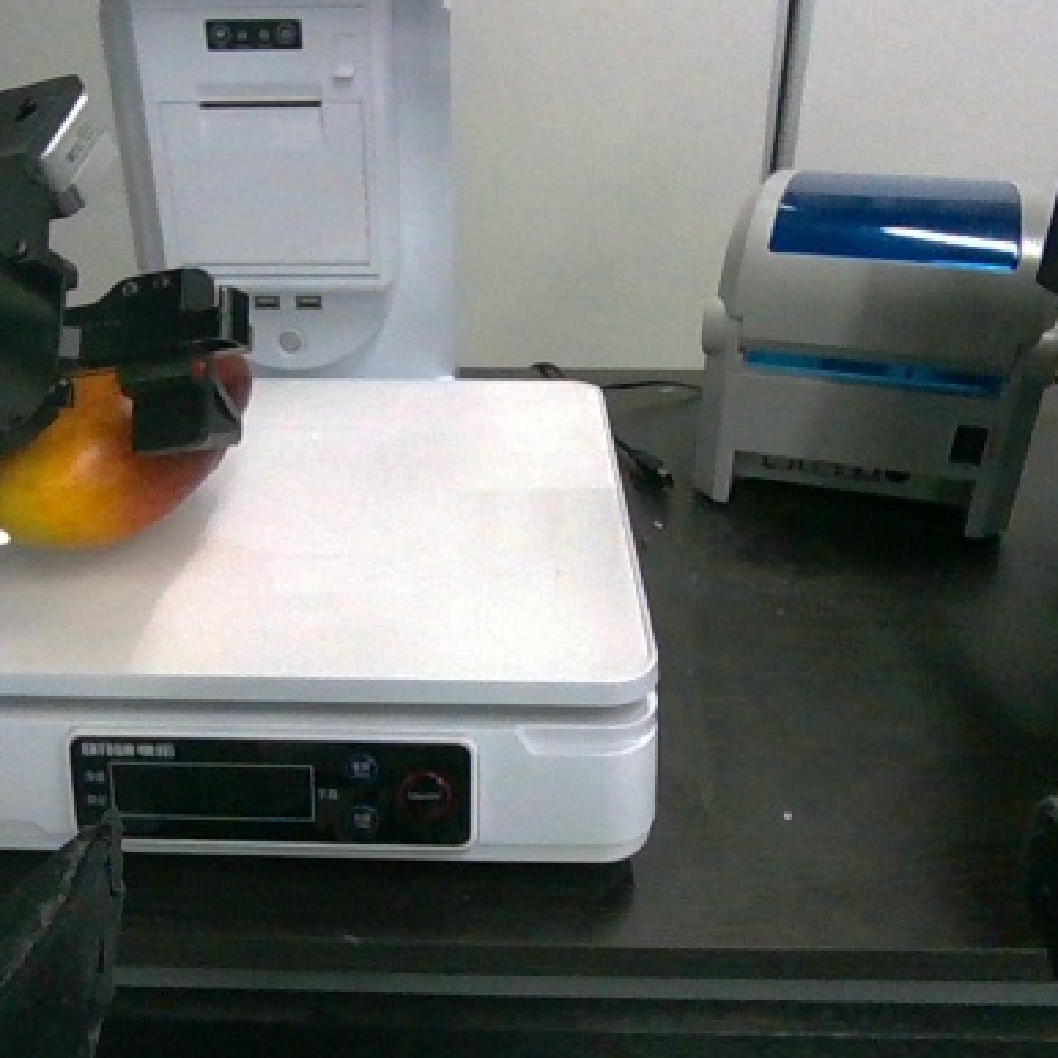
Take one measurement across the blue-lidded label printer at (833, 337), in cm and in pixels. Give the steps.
Actual size ≈ 18.2 cm
Edges: (705, 318), (1055, 370)
Size in the image = √((1055 - 705)² + (370 - 318)²) = 354 px
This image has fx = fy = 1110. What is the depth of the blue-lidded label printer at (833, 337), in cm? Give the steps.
Distance = focal length × actual size / size in the image = 1110 × 18.2 / 354 = 57.1 cm
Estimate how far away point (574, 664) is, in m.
0.36
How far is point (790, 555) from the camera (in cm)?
61.3
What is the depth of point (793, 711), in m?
0.49
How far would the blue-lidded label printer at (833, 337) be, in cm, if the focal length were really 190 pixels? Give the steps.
Distance = focal length × actual size / size in the image = 190 × 18.2 / 354 = 9.8 cm
